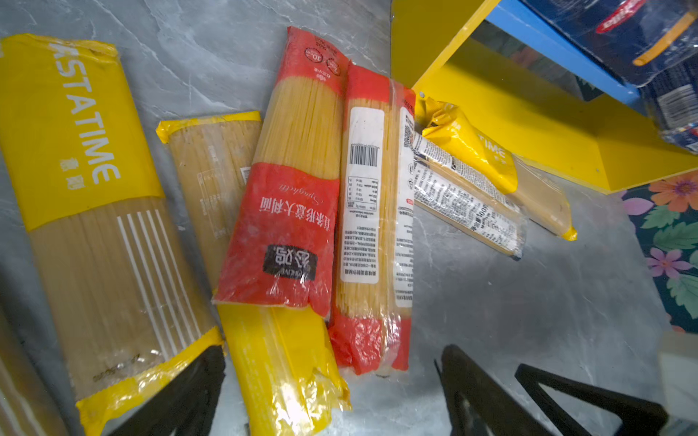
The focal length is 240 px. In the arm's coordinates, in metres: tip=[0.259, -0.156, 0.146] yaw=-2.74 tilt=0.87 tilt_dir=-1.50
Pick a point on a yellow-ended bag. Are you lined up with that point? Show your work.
Yellow-ended bag: at (287, 370)
Spot straight below the gripper: (284, 338)
Error right in the image ~ 0.004 m
Error up in the image ~ -0.020 m
Image right, in the arm's axes = (cos(yaw), sin(yaw)) = (cos(-2.74), sin(-2.74)) = (-0.920, -0.391)
Image up, in the arm's axes = (-sin(yaw), cos(yaw)) = (0.391, -0.920)
Move = error right * image right + error up * image up = 0.004 * (-0.920, -0.391) + (-0.020) * (0.391, -0.920) = (-0.011, 0.017) m
Target = tip + move = (0.259, -0.156) + (-0.011, 0.017) = (0.248, -0.139) m
Distance to move = sqrt((-0.011)**2 + 0.017**2) = 0.02025 m
Lined up (within 0.02 m)? 0.02025 >= 0.02, so no
